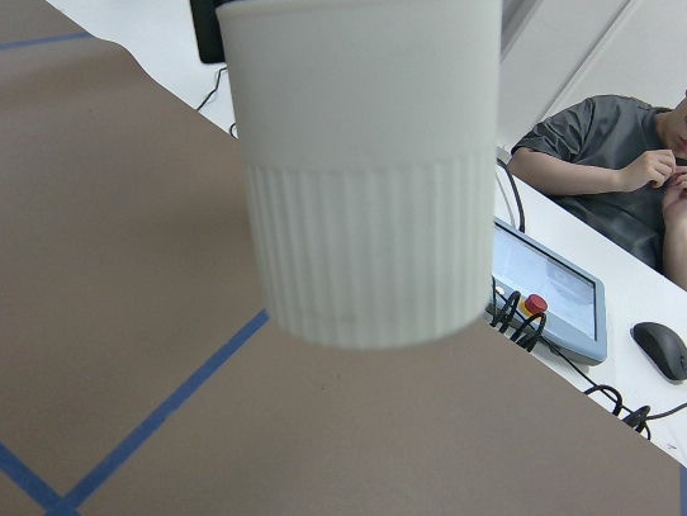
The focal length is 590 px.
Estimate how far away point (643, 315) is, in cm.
102.0
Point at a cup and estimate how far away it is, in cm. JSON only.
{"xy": [364, 89], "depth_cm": 9.8}
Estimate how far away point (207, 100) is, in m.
0.913
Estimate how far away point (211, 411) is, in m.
0.397
